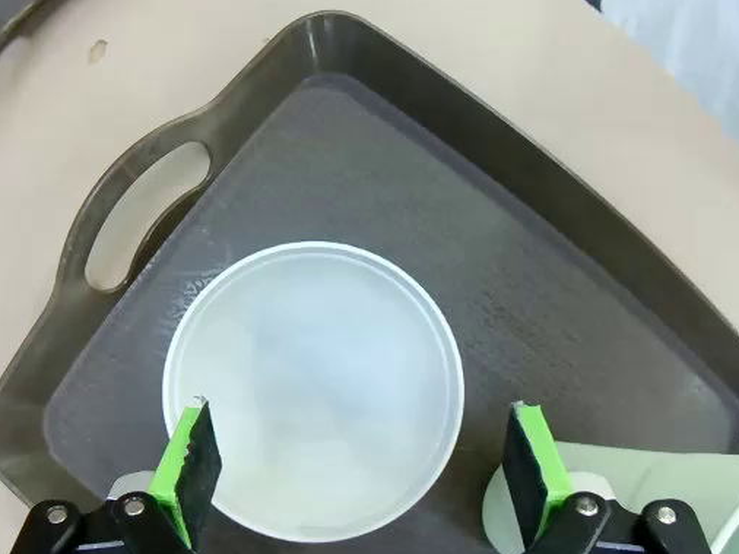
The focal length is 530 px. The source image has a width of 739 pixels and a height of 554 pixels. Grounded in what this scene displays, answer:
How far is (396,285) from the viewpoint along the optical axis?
0.21 meters

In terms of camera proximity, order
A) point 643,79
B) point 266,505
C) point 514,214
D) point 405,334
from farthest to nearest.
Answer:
point 643,79
point 514,214
point 405,334
point 266,505

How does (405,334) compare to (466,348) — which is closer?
(405,334)

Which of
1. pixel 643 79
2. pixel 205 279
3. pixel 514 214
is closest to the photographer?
pixel 205 279

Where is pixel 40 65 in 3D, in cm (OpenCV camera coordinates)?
(-18.9, -12.2, 24.7)

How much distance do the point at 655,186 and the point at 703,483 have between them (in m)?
0.23

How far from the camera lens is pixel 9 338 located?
226mm

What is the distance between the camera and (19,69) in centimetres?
24.4

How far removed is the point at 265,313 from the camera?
208mm

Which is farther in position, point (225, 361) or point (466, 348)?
point (466, 348)

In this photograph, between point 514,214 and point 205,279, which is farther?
point 514,214

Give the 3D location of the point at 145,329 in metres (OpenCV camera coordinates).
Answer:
(-0.106, 0.025, 0.235)

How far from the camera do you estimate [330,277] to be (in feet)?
0.68

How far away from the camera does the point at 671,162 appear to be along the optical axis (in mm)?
302

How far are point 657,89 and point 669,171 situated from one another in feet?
0.20

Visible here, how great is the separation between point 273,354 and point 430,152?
0.13 meters

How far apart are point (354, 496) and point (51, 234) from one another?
0.19m

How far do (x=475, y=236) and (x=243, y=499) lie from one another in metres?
0.17

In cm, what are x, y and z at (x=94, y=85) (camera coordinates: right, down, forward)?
(-15.1, -10.5, 25.1)

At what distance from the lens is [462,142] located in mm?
267

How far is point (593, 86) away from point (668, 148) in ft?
0.21

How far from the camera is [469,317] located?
259mm

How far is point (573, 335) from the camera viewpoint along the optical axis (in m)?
0.27
